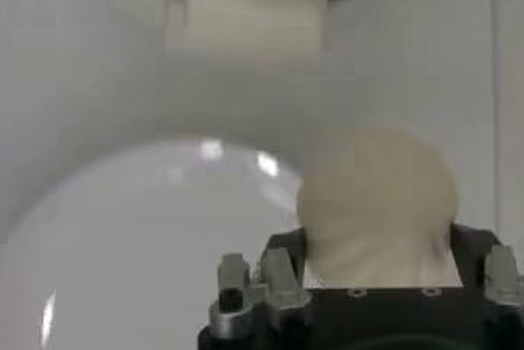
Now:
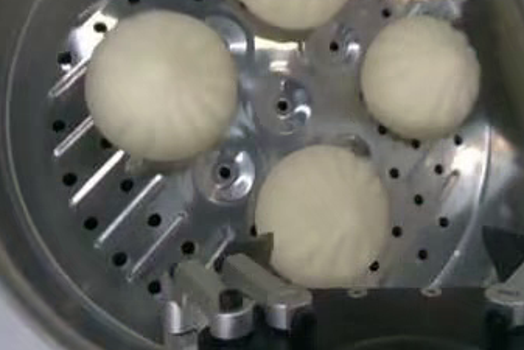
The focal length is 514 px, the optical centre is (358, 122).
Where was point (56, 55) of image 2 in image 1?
out of view
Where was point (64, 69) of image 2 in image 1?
out of view
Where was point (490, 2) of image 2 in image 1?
out of view
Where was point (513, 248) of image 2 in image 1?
on the gripper
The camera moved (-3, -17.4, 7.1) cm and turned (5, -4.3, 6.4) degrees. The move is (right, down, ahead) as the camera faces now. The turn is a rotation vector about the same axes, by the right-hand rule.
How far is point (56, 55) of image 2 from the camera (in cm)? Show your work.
Same point in image 1: out of view, so can't triangulate
Estimated depth ≈ 26.6 cm
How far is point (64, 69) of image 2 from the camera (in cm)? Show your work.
Same point in image 1: out of view, so can't triangulate
Estimated depth ≈ 26.8 cm
